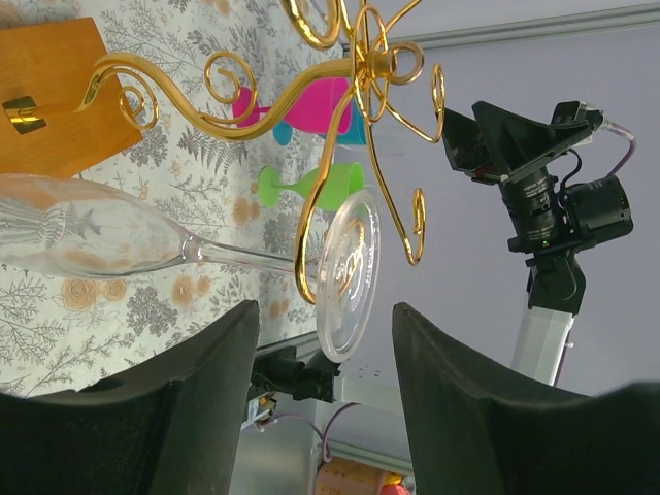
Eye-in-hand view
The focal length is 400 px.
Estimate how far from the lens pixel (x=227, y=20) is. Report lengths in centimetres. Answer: 58.8 cm
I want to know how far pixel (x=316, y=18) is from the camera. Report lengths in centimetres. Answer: 85.5 cm
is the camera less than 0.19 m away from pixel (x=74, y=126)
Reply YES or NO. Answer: NO
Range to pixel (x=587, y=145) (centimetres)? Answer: 85.6 cm
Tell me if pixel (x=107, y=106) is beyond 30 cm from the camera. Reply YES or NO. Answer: YES
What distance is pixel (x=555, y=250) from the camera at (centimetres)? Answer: 49.0 cm
